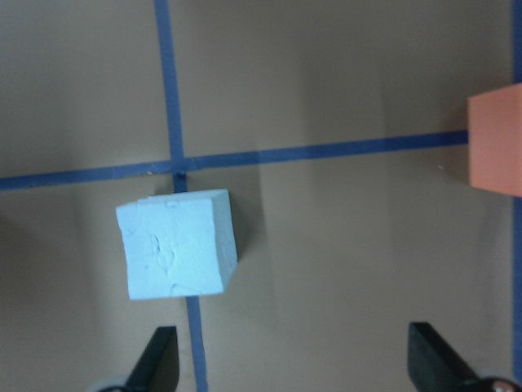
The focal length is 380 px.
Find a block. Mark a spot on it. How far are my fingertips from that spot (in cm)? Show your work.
Where the fingertips would meet: at (290, 332), depth ≈ 16.0 cm
Block: at (495, 110), depth ≈ 23.1 cm
Forward = object depth − fingertip depth = 23.1 − 16.0 = 7.1 cm
Right of the fingertips ≈ 13.1 cm
Down from the fingertips ≈ -11.0 cm
Straight-line distance = √(forward² + right² + down²) = √(7.1² + 13.1² + (-11.0)²) = 18.5 cm
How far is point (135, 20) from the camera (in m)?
0.27
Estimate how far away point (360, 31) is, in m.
0.26
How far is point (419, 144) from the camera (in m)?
0.27
